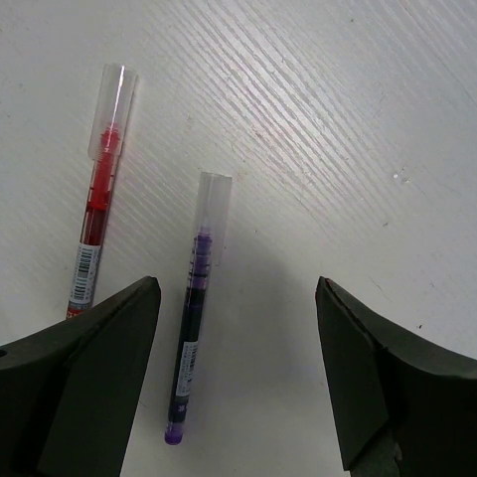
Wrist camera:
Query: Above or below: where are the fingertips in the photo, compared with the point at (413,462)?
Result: Above
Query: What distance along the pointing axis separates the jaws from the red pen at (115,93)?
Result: ~8.4 cm
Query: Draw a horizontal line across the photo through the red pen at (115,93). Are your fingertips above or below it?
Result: Below
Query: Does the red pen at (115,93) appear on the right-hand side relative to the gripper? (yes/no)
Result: No
